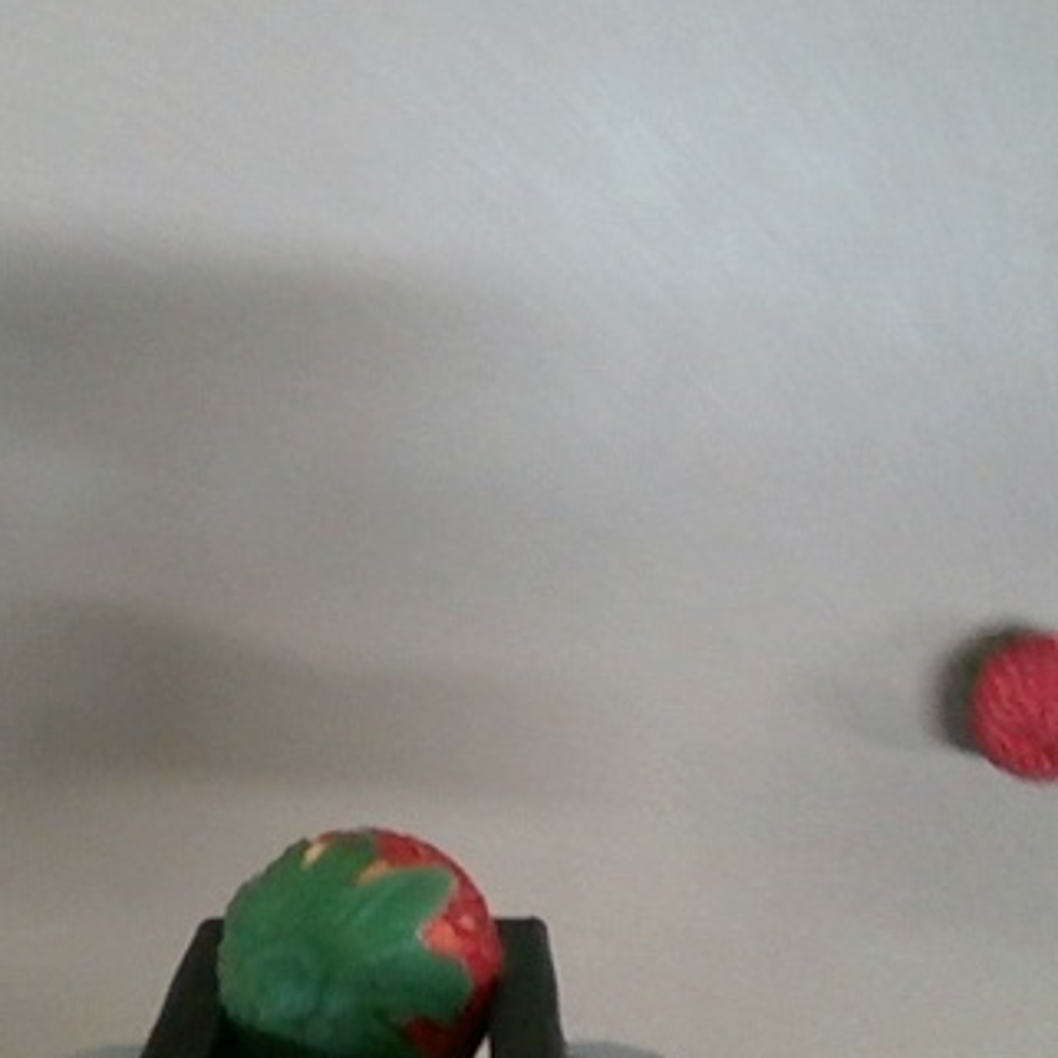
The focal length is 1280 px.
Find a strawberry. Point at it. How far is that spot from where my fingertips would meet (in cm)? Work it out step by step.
Where the fingertips would meet: at (372, 987), depth ≈ 16.4 cm
Strawberry: at (351, 980), depth ≈ 13.4 cm
Forward = object depth − fingertip depth = 13.4 − 16.4 = -3.0 cm
Right of the fingertips ≈ 0.0 cm
Down from the fingertips ≈ -1.2 cm
Straight-line distance = √(forward² + right² + down²) = √((-3.0)² + 0.0² + (-1.2)²) = 3.2 cm
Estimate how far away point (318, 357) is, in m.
0.258
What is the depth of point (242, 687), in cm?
27.4
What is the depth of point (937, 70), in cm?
24.9
